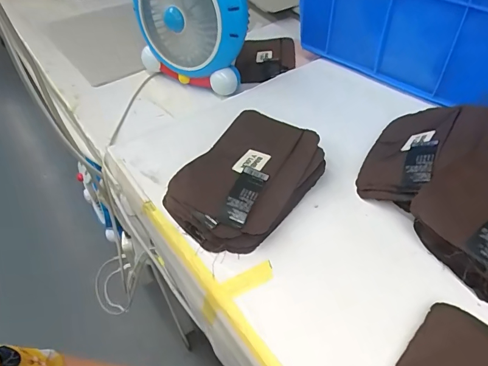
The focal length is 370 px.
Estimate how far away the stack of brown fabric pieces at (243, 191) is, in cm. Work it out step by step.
Edges: (197, 243), (311, 130)
Real size ~ 22.0 cm
Size in pixels = sqrt((311 - 197)**2 + (243 - 130)**2) = 161 px
Depth = focal length * real size / size in pixels = 370 * 22.0 / 161 = 50.6 cm
